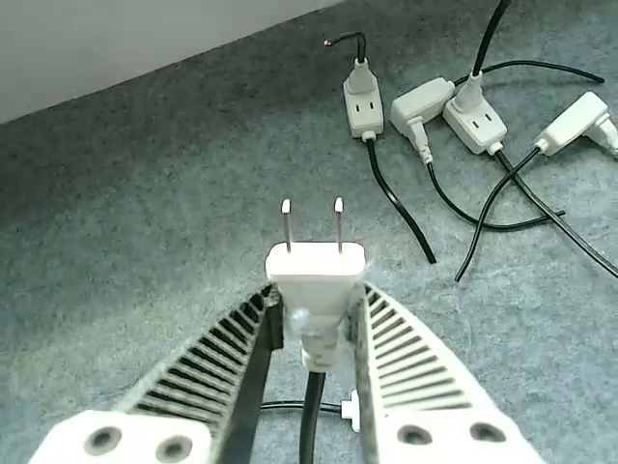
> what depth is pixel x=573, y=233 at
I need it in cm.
32.0 cm
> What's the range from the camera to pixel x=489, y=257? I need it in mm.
334 mm
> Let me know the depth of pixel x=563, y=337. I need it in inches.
12.2 in
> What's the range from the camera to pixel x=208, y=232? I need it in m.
0.372 m
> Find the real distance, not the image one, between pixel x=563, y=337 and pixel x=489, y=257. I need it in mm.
74 mm
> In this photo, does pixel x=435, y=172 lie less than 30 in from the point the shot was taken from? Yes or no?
yes
